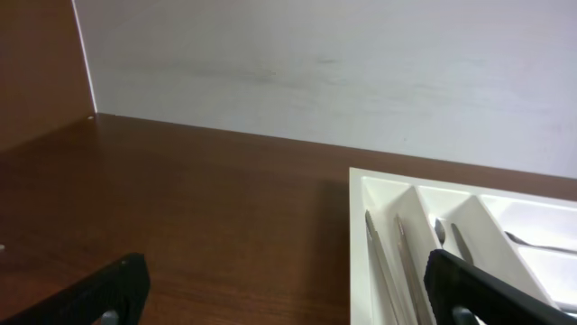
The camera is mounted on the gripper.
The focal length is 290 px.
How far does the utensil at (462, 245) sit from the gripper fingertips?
around 368 millimetres
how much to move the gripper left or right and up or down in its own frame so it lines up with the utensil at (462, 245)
224 millimetres to the right; 190 millimetres down
